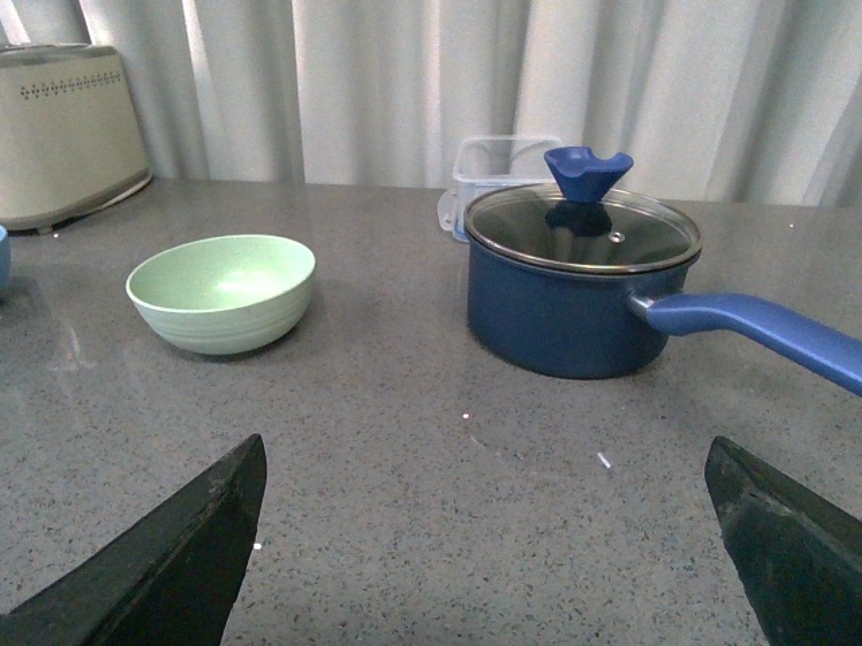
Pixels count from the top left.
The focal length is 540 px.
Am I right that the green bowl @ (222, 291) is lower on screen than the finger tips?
No.
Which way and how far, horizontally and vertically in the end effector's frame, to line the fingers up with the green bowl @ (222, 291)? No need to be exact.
Move 19 cm to the left and 13 cm down.
